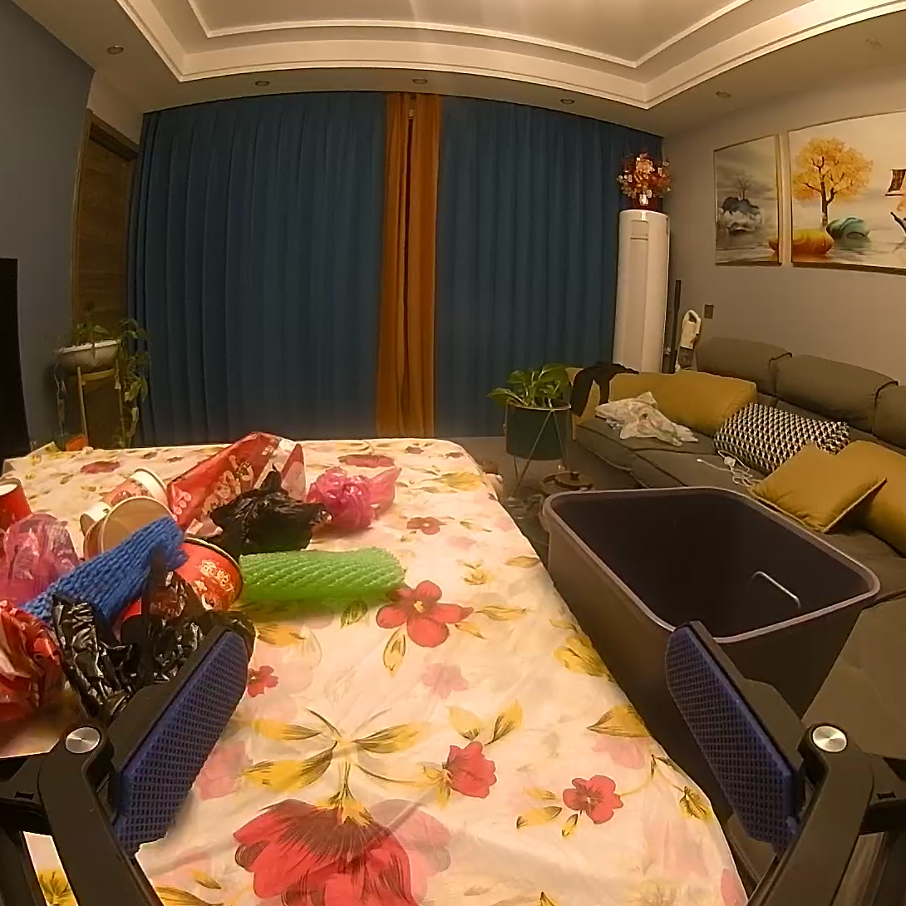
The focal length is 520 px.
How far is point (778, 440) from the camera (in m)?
1.80
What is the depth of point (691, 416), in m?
2.40
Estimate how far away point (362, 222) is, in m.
2.83
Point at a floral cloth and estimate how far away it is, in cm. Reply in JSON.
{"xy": [435, 819], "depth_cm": 19.8}
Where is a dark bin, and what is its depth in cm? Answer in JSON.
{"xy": [642, 563], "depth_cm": 47.1}
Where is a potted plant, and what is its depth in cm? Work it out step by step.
Position in the image: (536, 398)
Opposite edges: (505, 414), (569, 411)
Apparent size = sqrt((569 - 505)**2 + (414 - 411)**2) = 64 px
Real size ~ 17.7 cm
Depth = focal length * real size / apparent size = 520 * 17.7 / 64 = 143.8 cm
